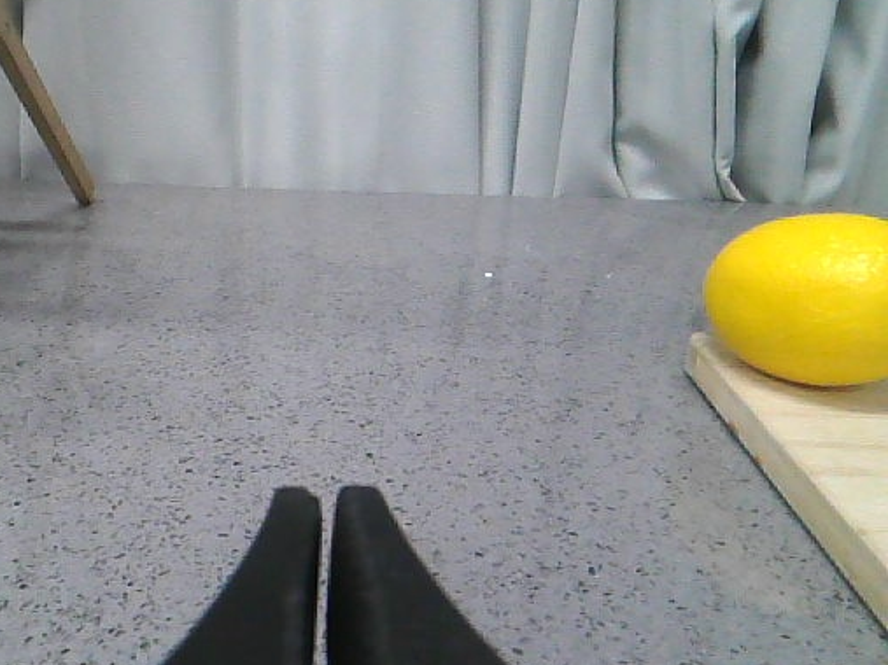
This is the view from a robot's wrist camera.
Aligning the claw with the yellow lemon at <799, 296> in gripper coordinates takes 17.2 cm right and 3.6 cm down.
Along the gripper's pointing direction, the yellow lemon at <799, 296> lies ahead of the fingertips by 19.4 cm.
